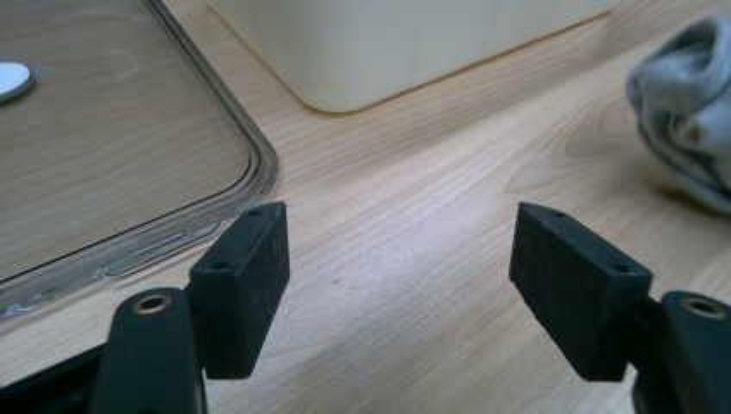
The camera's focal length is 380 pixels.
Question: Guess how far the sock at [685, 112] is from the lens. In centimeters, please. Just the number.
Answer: 14.1

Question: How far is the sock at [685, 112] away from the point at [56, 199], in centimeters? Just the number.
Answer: 25.3

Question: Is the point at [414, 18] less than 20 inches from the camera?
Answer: yes

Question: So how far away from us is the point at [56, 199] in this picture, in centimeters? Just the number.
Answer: 15.4

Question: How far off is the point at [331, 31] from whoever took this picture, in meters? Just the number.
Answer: 0.159

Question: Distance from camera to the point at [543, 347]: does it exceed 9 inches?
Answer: no

